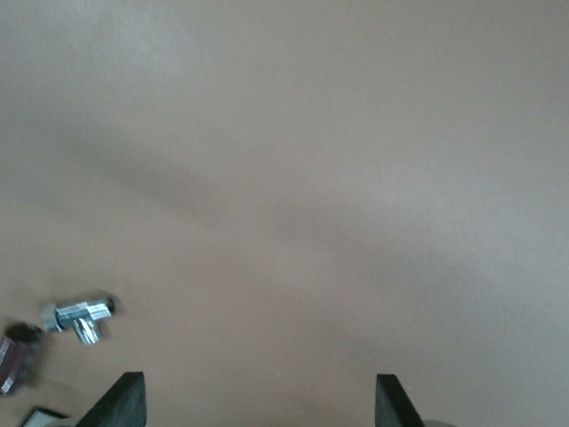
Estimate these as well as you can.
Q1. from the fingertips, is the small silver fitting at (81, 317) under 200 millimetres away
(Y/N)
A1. N

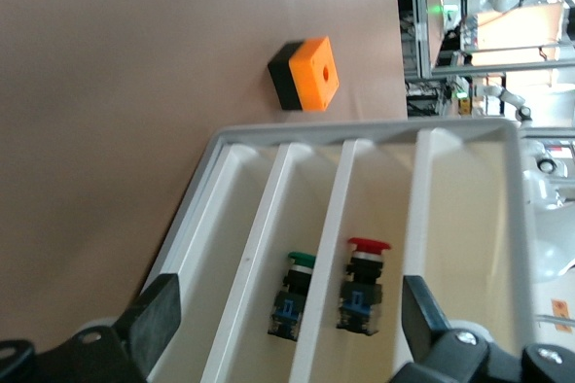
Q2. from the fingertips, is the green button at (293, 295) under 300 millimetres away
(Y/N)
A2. Y

